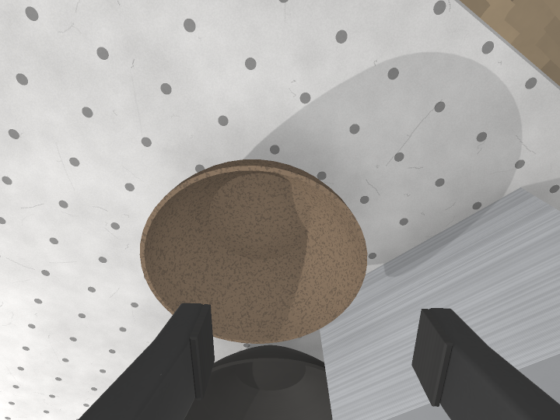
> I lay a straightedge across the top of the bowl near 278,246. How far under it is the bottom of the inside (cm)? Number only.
5.6
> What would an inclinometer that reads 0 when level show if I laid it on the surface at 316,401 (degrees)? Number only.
41
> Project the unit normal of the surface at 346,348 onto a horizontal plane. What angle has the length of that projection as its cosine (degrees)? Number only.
0
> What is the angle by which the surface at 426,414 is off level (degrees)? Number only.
0
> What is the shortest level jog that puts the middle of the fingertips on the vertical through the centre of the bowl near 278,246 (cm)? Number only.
3.7
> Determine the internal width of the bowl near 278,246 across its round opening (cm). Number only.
12.3
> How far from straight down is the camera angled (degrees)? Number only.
30
